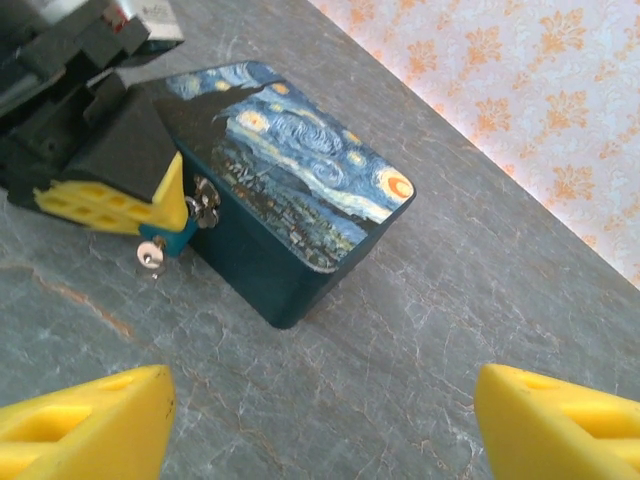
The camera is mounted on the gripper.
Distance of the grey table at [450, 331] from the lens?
318 mm

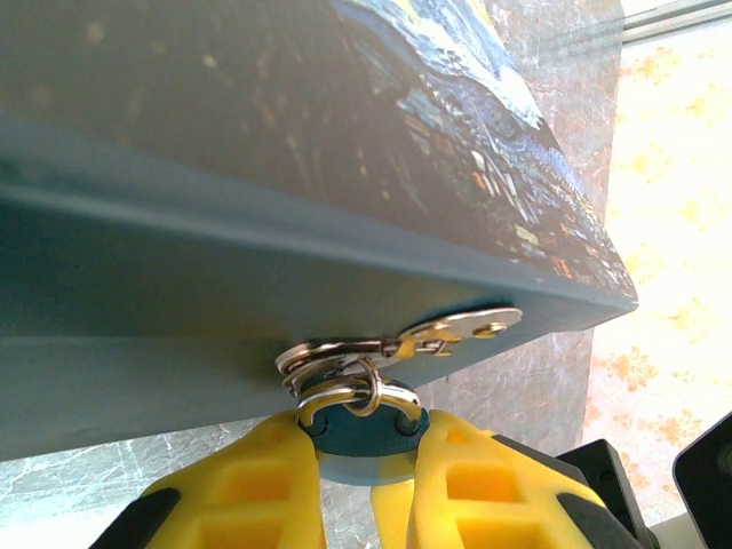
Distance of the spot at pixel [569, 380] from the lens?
494 mm

